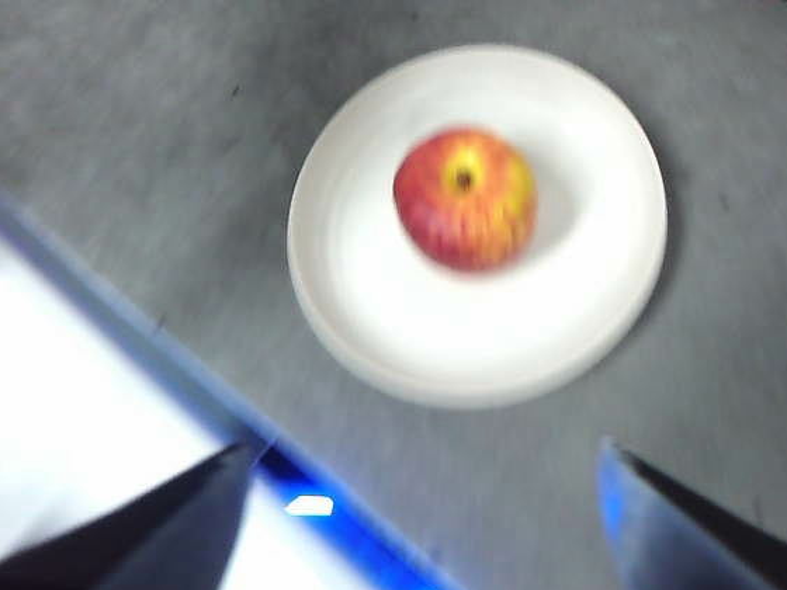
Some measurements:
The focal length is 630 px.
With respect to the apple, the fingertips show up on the left side of the frame.
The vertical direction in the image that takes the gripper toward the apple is up.
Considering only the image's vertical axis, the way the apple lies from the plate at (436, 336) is up.
